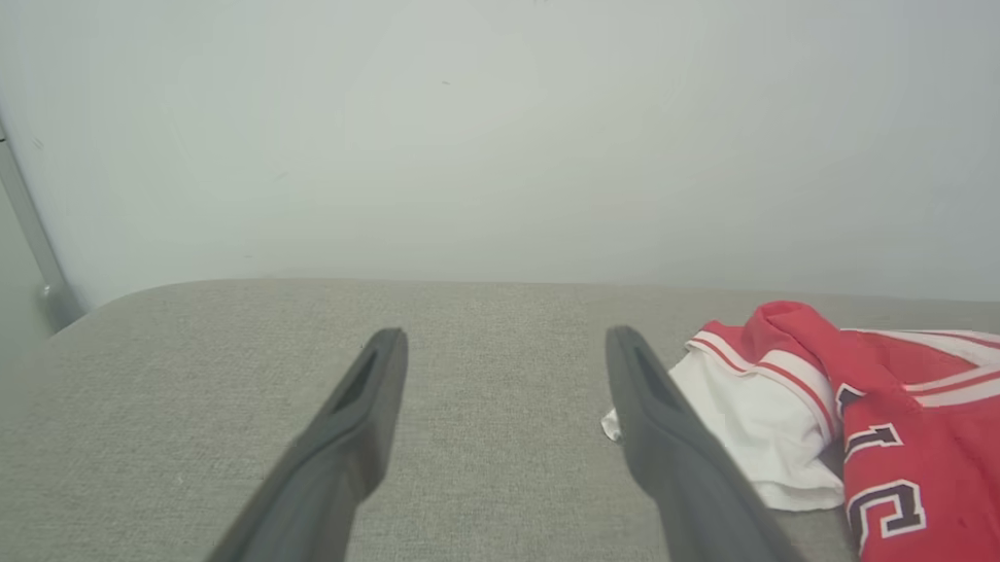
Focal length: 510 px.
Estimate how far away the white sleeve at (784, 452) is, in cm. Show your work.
Physical size ≈ 11.3 cm
Edges: (710, 355), (827, 508)
Size in the image = sqrt((827 - 710)^2 + (508 - 355)^2) = 193 px
Depth = focal length * physical size / size in the image = 510 * 11.3 / 193 = 29.9 cm
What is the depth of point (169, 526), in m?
0.234
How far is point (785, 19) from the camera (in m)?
0.546
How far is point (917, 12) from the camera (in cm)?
54.2
